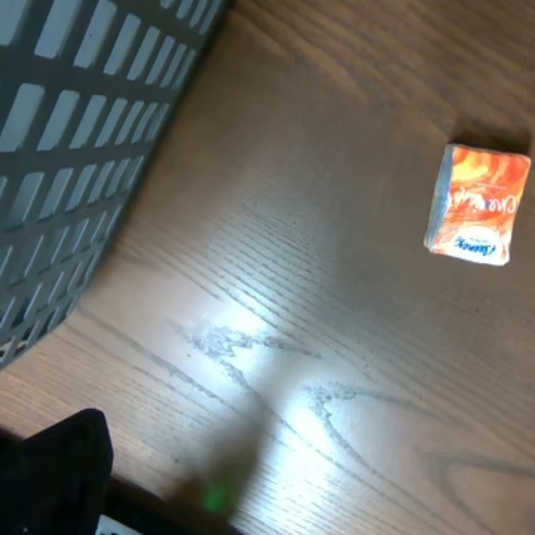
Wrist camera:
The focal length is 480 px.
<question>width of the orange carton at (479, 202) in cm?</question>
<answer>Approx. 5.5 centimetres</answer>
